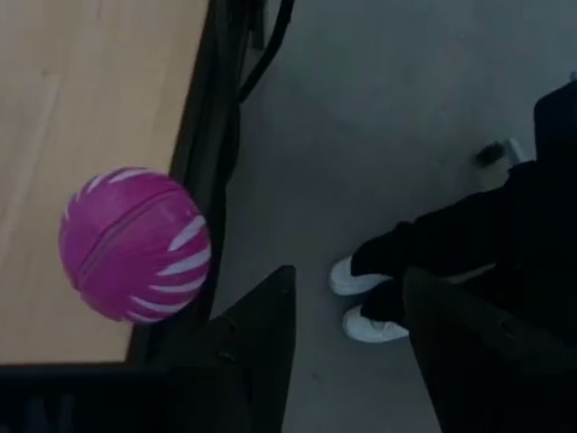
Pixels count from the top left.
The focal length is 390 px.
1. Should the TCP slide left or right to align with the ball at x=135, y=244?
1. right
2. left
2
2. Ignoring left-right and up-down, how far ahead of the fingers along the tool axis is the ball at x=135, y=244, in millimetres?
20 millimetres
